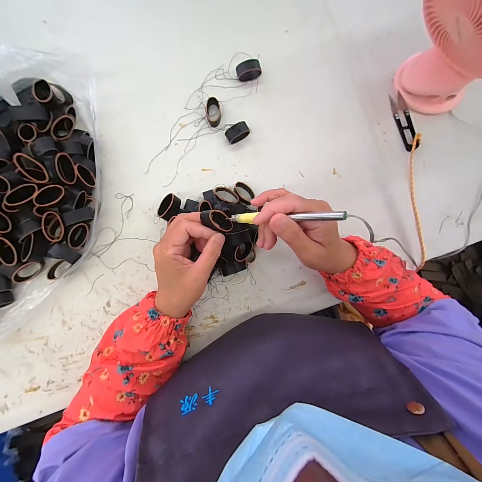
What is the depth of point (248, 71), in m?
0.345
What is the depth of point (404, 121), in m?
0.348
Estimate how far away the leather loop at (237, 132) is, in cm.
34.3
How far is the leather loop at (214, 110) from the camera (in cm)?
34.7
